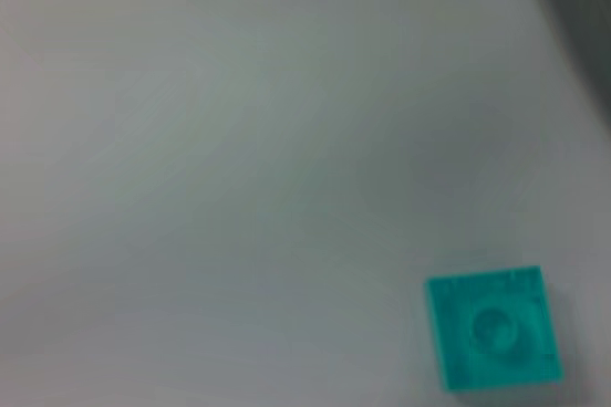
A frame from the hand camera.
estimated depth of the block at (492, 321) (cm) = 20.0
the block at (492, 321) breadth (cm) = 3.4
